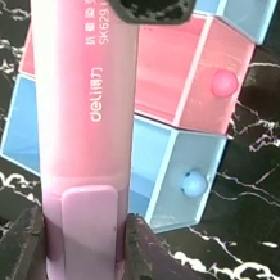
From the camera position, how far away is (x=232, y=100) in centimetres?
39.0

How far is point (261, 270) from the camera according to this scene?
0.370 meters

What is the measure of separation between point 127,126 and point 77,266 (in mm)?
42

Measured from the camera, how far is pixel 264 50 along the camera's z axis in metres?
0.386

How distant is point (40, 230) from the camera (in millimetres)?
125

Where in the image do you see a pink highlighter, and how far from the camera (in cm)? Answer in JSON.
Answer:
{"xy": [91, 106], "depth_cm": 11.5}

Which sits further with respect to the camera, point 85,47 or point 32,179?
point 32,179

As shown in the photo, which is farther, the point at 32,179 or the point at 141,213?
the point at 32,179

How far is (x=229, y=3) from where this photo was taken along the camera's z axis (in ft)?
1.079

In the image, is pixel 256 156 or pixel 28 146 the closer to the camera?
pixel 256 156

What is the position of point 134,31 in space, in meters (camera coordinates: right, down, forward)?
(-0.002, -0.024, 0.113)

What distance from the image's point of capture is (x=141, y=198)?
42.1 cm

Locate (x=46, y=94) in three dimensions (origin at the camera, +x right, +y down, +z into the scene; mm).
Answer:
(-21, -10, 114)

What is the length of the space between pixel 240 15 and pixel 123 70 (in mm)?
254

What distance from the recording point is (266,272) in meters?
0.367

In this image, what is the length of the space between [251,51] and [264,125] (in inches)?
2.23

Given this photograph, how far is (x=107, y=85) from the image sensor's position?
11.3cm

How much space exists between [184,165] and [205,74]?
64 mm
